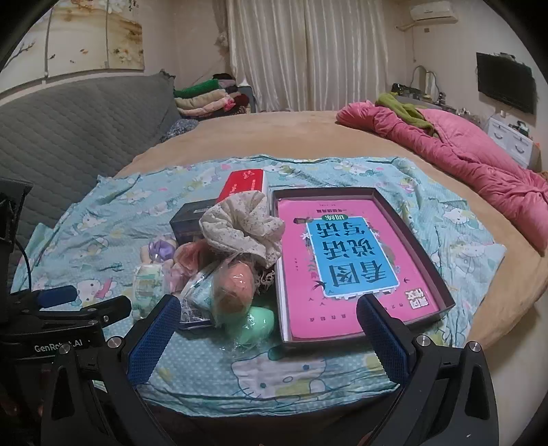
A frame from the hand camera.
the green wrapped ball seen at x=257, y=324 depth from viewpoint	19.9 centimetres
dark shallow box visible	true
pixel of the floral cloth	x=245, y=226
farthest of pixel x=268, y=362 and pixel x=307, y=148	pixel x=307, y=148
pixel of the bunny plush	not in frame
